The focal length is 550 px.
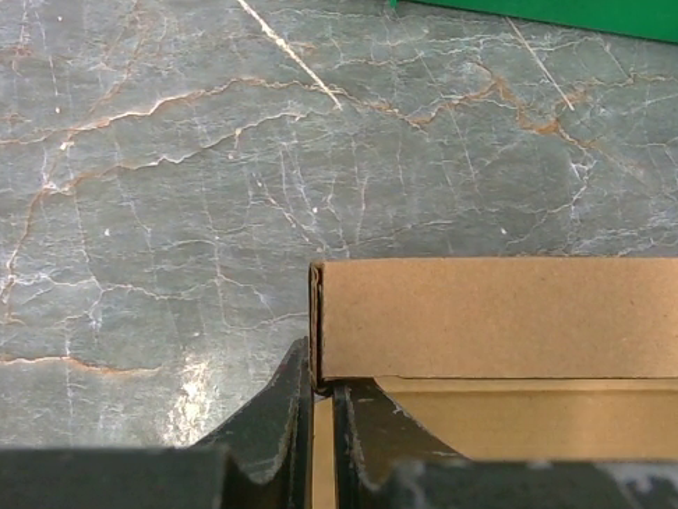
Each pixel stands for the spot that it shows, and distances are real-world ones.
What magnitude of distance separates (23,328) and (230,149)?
9.6cm

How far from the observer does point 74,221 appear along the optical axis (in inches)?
7.63

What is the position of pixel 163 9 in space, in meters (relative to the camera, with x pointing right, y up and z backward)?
(-0.068, 0.095, -0.214)

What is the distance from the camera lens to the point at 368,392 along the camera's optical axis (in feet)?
0.345

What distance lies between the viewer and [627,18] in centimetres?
20.8

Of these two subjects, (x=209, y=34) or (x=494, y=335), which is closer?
(x=494, y=335)

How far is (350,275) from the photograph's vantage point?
11.0 cm

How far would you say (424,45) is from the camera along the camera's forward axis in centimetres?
21.7

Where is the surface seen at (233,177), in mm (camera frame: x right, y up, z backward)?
(-38, 28, -200)

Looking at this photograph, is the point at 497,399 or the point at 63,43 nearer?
the point at 497,399

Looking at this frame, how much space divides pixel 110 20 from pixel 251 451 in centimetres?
19.5

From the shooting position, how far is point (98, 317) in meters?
0.186

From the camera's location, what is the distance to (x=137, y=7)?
21.4cm

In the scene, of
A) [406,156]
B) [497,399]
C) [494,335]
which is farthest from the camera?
[406,156]

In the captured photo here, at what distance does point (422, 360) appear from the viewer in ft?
0.343

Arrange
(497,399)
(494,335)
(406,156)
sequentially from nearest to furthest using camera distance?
(494,335), (497,399), (406,156)

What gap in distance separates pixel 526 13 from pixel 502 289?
0.150 meters

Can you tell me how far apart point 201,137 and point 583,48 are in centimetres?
15.3

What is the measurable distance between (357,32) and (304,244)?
87 mm

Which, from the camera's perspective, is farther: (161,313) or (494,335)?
(161,313)

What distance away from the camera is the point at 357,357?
4.12 inches

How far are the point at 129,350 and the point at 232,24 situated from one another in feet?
0.423

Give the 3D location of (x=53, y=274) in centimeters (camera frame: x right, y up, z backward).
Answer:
(-10.0, -0.7, -18.9)
